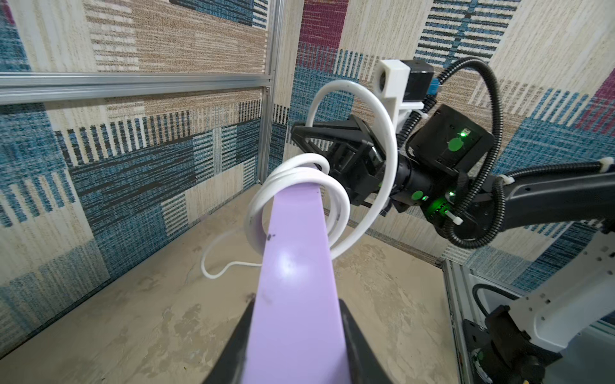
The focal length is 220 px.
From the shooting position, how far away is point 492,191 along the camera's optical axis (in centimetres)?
27.1

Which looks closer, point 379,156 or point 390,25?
point 379,156

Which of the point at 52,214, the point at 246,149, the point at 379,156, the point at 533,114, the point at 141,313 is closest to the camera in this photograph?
the point at 379,156

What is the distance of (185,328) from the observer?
0.415 meters

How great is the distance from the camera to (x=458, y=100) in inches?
21.81

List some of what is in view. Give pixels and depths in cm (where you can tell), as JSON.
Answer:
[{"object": "purple power strip", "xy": [296, 266], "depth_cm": 9.4}, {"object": "white cord", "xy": [346, 85]}]

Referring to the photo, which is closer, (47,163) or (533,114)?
(47,163)

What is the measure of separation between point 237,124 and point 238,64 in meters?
0.164

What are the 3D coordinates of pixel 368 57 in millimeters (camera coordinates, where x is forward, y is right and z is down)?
(603, 199, -339)

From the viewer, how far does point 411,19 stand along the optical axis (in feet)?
1.748

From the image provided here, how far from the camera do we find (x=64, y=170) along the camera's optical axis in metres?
0.343

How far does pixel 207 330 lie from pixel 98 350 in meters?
0.171

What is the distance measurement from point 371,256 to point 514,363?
1.103 ft

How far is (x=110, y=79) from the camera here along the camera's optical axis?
332 mm

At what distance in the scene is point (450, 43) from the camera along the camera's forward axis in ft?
1.703

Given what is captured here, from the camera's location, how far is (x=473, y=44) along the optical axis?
1.647ft

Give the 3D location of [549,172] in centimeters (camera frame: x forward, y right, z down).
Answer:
(27.3, 32.1, -1.7)

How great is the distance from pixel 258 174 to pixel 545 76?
0.861 m
